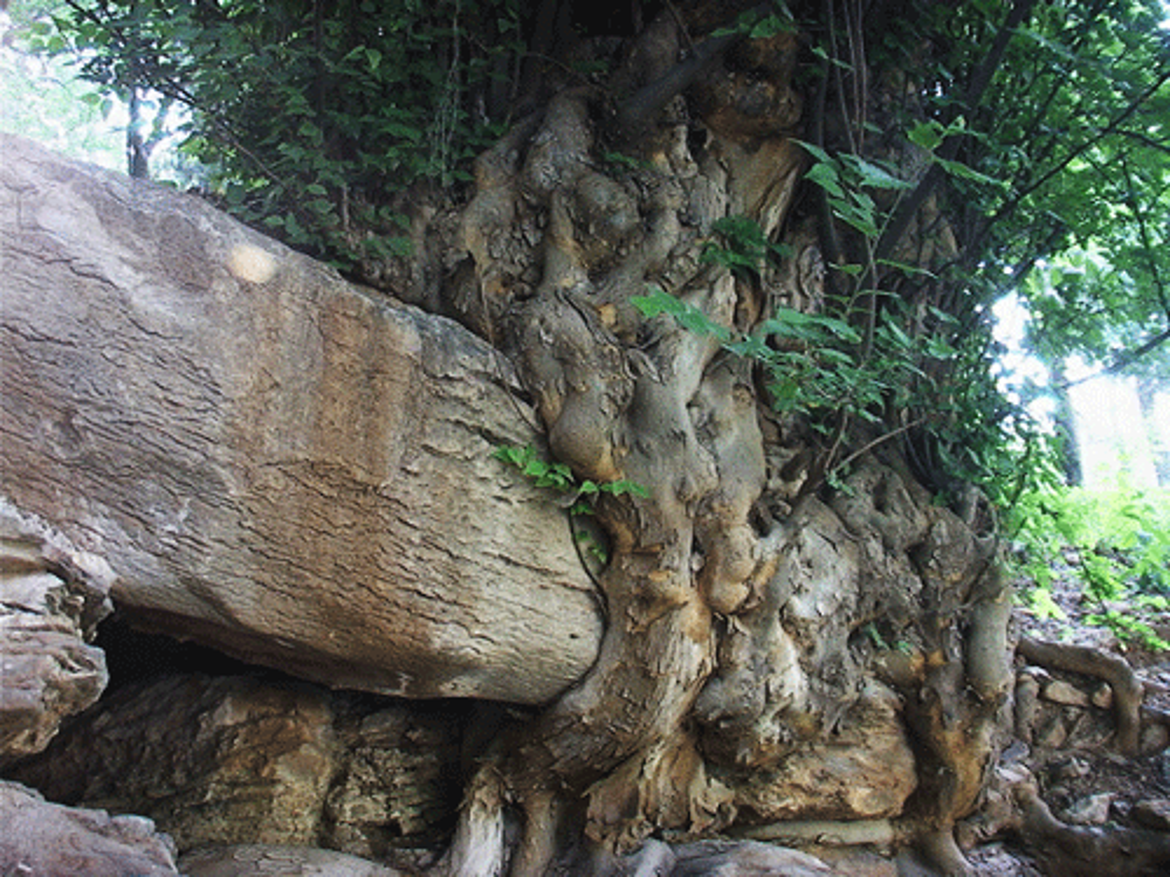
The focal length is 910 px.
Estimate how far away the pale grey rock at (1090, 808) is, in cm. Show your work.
Endpoints: (1061, 814), (1109, 811)
Actual span ≈ 23.4 cm
Span in the image = √((1109 - 1061)² + (814 - 811)²) = 48 px
Distance from the camera = focal length × actual span / span in the image = 910 × 23.4 / 48 = 443.6 cm
